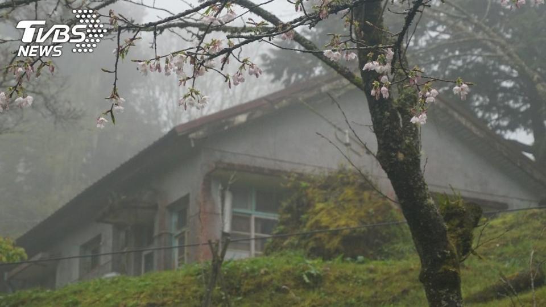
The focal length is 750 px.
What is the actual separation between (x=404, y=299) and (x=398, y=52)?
5.83 meters

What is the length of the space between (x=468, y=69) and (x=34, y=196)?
2192cm

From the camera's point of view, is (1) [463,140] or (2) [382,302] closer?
(2) [382,302]

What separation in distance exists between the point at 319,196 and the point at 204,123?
3.09 meters

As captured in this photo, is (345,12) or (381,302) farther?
(381,302)

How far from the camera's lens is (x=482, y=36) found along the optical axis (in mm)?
22906

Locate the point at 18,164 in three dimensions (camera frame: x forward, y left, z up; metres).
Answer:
(36.75, 12.47, -0.52)

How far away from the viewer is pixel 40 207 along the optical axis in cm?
3512

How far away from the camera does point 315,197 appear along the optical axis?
54.1 feet

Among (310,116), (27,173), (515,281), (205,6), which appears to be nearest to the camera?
(205,6)

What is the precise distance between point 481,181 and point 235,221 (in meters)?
7.41

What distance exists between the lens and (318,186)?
17.0 metres

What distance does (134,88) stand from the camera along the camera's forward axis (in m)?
42.4

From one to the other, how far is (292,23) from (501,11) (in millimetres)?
19590

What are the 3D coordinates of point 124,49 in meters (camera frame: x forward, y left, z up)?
(6.25, 1.24, 0.87)

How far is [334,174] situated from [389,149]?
10123 mm

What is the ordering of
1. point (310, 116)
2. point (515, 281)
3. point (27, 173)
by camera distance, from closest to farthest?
point (515, 281)
point (310, 116)
point (27, 173)

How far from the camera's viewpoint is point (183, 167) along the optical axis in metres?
18.5

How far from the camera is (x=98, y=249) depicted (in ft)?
73.9

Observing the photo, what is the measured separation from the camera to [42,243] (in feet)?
84.1

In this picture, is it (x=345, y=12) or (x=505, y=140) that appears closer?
(x=345, y=12)

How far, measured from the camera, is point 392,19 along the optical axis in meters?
24.3

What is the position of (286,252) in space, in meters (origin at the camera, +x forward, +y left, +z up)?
(14.72, -0.26, -1.94)
